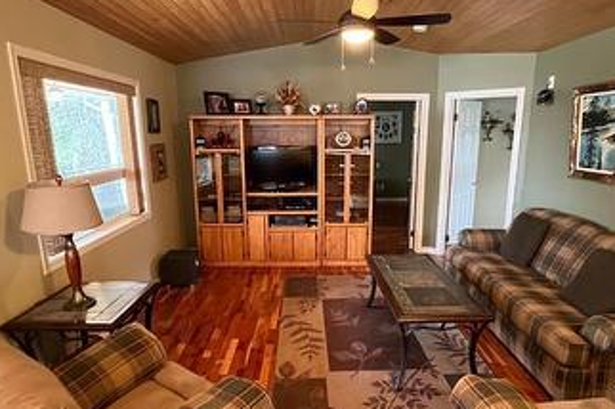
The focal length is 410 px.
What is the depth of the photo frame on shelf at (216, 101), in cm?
457.0
